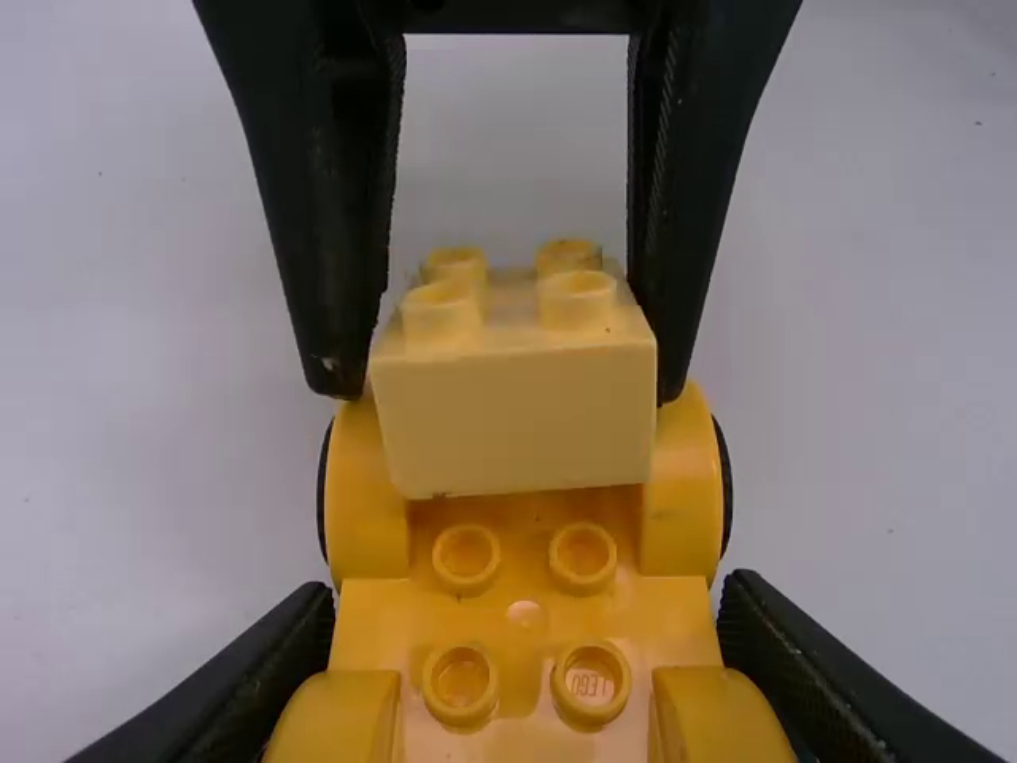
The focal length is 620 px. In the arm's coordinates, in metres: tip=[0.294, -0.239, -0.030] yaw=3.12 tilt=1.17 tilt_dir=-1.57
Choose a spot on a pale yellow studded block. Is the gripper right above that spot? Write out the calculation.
Pale yellow studded block: at (518, 406)
Spot straight below the gripper: (525, 612)
Error right in the picture ≈ 0.001 m
Error up in the picture ≈ 0.011 m
Picture right, in the arm's axes = (cos(yaw), sin(yaw)) = (cos(3.12), sin(3.12)) = (-1.000, 0.022)
Picture up, in the arm's axes = (-sin(yaw), cos(yaw)) = (-0.022, -1.000)
Move = error right · picture right + error up · picture up = 0.001 · (-1.000, 0.022) + 0.011 · (-0.022, -1.000) = (-0.001, -0.011) m
Goal = tip + move = (0.294, -0.239) + (-0.001, -0.011) = (0.293, -0.250) m
Length of the move = √((-0.001)² + (-0.011)²) = 0.011 m
Lined up (within 0.02 m)? 0.011 < 0.02, so yes
